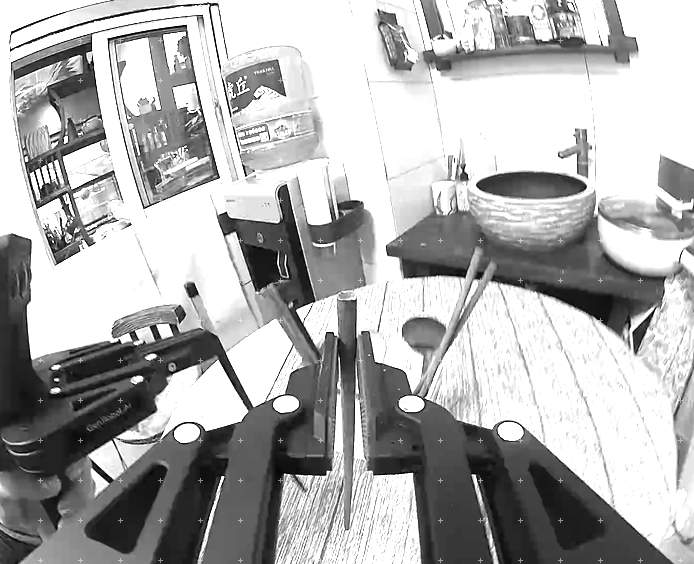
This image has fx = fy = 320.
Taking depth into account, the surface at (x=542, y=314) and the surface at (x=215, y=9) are 140.9 cm apart.
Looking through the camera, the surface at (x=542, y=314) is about 51.8 cm away.
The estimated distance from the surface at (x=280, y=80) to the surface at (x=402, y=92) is 39.4 cm.
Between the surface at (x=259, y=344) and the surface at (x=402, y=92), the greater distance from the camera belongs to the surface at (x=402, y=92).
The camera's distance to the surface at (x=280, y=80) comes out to 76.8 cm.
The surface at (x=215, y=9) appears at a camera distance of 80.1 cm.
